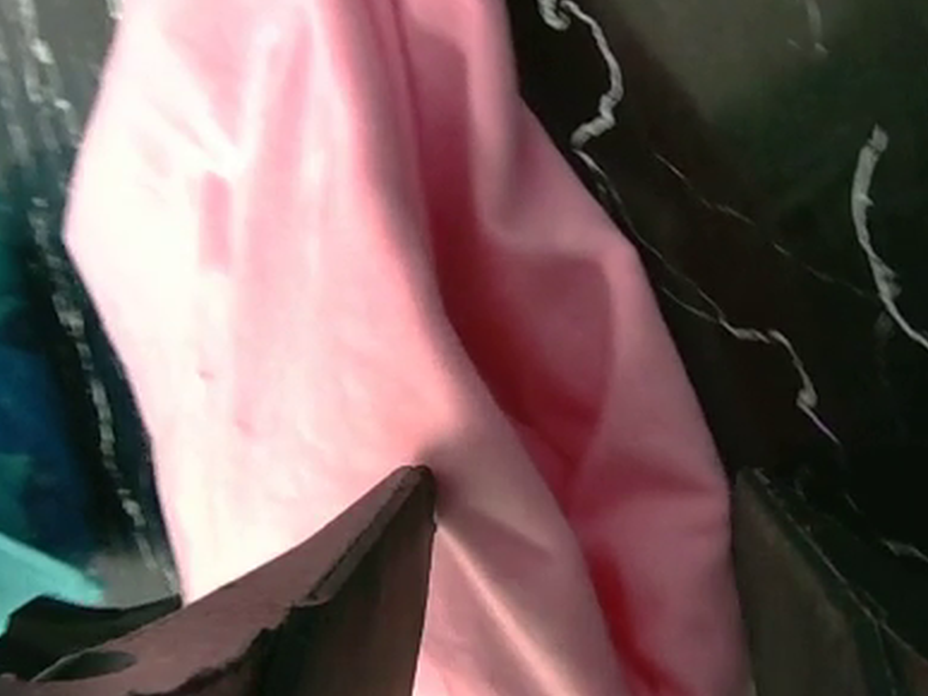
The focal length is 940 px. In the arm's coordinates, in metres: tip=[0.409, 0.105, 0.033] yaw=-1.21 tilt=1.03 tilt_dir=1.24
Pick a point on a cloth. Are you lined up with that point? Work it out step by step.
Cloth: at (351, 270)
Where the gripper would land if it went straight down: (581, 492)
Error right in the picture ~ -0.040 m
Error up in the picture ~ 0.032 m
Picture right, in the arm's axes = (cos(yaw), sin(yaw)) = (cos(-1.21), sin(-1.21)) = (0.353, -0.936)
Picture up, in the arm's axes = (-sin(yaw), cos(yaw)) = (0.936, 0.353)
Move = error right * picture right + error up * picture up = -0.040 * (0.353, -0.936) + 0.032 * (0.936, 0.353) = (0.016, 0.049) m
New position = tip + move = (0.409, 0.105) + (0.016, 0.049) = (0.425, 0.154) m
Distance to move = sqrt(0.016**2 + 0.049**2) = 0.052 m
Lined up (within 0.02 m)? 0.052 >= 0.02, so no
